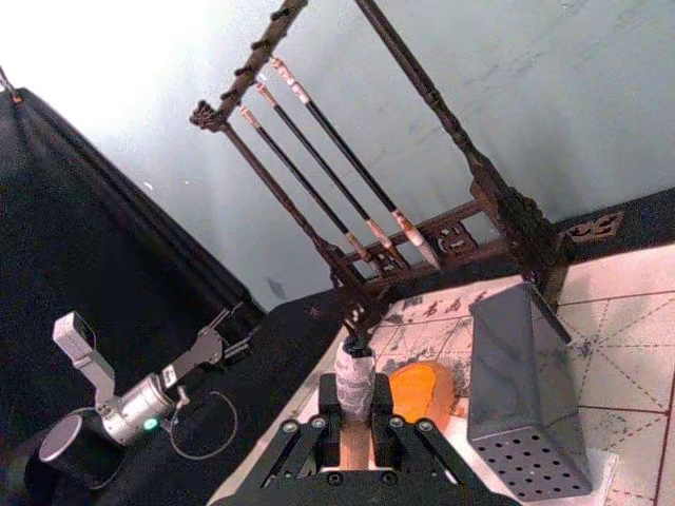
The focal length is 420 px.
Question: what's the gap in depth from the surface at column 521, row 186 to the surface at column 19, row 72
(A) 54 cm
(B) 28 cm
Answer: A

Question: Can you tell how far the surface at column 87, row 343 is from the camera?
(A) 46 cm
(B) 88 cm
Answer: A

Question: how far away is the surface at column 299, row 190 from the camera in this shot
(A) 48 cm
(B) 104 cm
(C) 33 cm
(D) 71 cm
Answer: D

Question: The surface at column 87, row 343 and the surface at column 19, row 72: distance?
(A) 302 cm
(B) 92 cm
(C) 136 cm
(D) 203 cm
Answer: B

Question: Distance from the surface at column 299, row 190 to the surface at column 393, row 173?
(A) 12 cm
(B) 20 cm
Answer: B

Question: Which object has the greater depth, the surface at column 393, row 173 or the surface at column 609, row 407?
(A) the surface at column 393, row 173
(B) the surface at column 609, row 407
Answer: A

